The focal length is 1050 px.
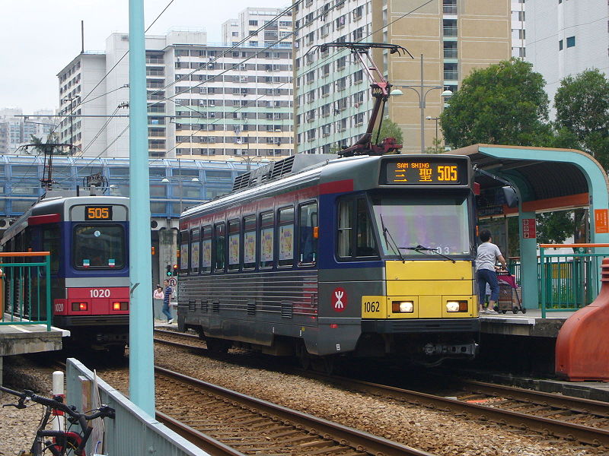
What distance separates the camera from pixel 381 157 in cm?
1395

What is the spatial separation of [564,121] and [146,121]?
37.5 metres

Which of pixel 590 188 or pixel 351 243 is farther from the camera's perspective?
pixel 590 188

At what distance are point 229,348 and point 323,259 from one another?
8528 mm

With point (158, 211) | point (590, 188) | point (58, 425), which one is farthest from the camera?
point (158, 211)

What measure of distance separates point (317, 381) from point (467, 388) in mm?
2483

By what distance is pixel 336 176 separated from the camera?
14.6 metres

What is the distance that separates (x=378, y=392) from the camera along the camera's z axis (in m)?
13.9

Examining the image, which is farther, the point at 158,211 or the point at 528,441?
the point at 158,211

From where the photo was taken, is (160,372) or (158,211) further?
(158,211)

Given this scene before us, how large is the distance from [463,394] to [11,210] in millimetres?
50412

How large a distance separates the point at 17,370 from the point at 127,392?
5.21 metres

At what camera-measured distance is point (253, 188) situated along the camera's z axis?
61.8ft

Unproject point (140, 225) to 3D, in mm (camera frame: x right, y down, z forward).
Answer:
(-1474, -24, 9430)

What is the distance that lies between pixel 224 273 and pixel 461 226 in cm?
658

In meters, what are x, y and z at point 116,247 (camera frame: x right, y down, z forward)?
(-3.36, 0.35, 18.72)

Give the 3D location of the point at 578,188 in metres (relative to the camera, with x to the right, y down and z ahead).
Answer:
(4.56, -0.67, 17.50)

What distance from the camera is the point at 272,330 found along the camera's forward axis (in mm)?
16875

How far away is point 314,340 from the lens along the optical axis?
14969 mm

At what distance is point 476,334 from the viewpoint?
14.6m

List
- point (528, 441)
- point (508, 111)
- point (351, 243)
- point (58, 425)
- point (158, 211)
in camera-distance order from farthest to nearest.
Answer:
point (158, 211)
point (508, 111)
point (351, 243)
point (528, 441)
point (58, 425)

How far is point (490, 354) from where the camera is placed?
17734 mm

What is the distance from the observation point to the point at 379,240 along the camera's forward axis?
45.6 ft
